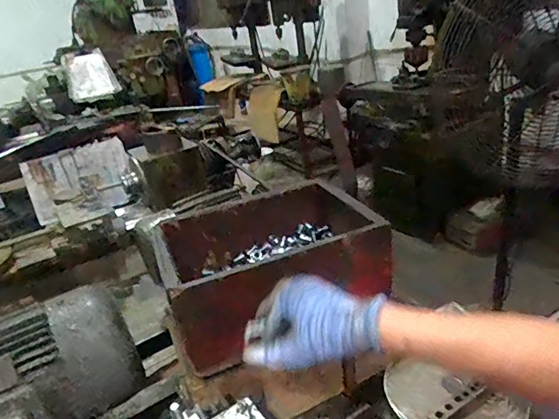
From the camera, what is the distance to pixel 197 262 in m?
0.836

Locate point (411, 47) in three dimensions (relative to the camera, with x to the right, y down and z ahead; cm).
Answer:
(69.9, -85.9, 228.3)

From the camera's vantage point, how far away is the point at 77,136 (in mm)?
2645

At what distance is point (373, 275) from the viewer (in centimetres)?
69.5

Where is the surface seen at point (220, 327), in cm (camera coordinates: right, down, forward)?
(-8.1, 16.3, 61.3)

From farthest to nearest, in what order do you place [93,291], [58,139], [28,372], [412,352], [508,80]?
[58,139], [508,80], [93,291], [28,372], [412,352]

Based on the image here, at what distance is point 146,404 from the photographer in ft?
2.785

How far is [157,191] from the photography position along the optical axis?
4.445 ft

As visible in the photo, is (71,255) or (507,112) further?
(507,112)

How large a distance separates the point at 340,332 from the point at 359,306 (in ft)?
0.113

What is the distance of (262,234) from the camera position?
0.870 metres

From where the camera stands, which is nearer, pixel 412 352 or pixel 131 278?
pixel 412 352

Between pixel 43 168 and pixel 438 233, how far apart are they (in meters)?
2.348

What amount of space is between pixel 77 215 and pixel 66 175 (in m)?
1.602

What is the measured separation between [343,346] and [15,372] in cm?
45.3

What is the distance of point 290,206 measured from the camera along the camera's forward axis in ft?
2.891

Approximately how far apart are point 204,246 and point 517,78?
0.983 m

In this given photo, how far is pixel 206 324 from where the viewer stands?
61.3 cm

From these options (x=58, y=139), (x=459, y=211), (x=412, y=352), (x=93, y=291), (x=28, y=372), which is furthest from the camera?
(x=58, y=139)

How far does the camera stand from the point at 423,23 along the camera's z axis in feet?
6.558

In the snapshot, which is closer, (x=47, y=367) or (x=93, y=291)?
(x=47, y=367)

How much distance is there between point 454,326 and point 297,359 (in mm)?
147

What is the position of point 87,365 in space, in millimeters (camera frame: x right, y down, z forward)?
(-269, 221, 639)
